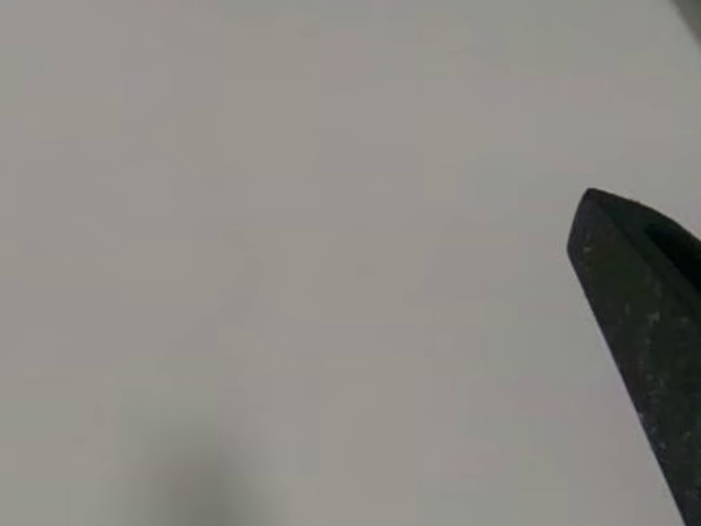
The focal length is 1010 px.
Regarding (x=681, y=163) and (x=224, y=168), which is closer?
(x=224, y=168)

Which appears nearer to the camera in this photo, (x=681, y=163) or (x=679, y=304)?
(x=679, y=304)

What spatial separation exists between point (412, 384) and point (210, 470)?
0.157ft

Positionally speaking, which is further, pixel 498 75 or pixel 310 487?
pixel 498 75

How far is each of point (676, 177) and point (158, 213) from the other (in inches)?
5.24

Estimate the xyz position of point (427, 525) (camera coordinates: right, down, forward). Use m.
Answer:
(0.013, 0.049, 0.198)

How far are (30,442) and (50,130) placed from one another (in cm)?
9.8

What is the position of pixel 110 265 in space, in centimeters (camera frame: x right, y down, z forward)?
(-5.6, 0.1, 22.9)

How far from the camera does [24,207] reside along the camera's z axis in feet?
0.78

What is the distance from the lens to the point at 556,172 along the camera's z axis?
0.905 ft

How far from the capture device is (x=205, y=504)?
191 mm

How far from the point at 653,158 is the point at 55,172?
15.5 cm

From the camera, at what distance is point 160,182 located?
0.823 feet

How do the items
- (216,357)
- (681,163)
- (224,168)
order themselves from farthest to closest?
(681,163) > (224,168) > (216,357)

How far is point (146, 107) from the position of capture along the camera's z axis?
0.27 meters

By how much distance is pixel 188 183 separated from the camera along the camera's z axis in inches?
9.94

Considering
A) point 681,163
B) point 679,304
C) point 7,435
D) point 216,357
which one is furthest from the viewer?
point 681,163

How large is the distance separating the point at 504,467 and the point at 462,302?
43 mm

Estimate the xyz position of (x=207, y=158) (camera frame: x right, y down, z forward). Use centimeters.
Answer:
(-3.7, -2.7, 26.0)

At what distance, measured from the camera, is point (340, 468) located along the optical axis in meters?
0.20

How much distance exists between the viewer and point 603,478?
212mm

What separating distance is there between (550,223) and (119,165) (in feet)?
0.35

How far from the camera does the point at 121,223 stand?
0.24 metres
